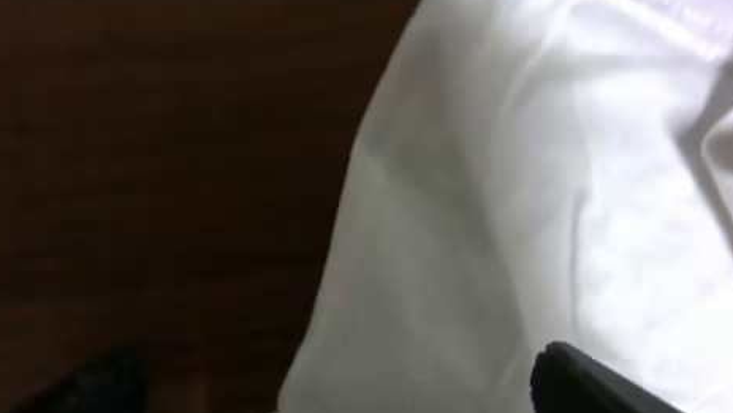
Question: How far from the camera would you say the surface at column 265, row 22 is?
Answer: 10.0 centimetres, roughly.

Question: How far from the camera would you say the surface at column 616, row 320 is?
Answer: It's roughly 11.9 centimetres from the lens.

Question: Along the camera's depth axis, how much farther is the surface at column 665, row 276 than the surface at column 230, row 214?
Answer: 2.0 centimetres more distance.

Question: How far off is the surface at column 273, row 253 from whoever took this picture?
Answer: It's roughly 10.3 centimetres from the lens.

